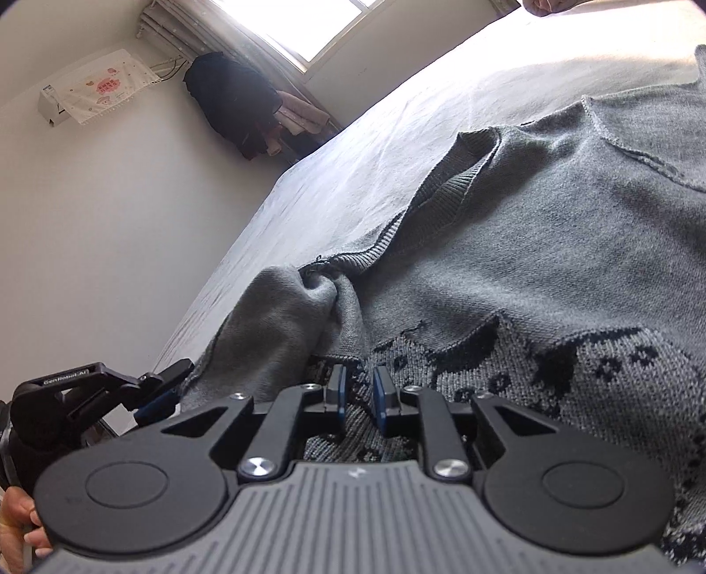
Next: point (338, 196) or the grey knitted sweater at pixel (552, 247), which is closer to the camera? grey knitted sweater at pixel (552, 247)
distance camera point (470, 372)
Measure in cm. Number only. 13.7
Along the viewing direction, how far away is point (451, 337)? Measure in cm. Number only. 15.8
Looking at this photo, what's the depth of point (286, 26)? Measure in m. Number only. 1.859
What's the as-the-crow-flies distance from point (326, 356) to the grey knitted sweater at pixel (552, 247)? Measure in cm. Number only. 12.9
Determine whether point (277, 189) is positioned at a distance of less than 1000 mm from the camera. No.
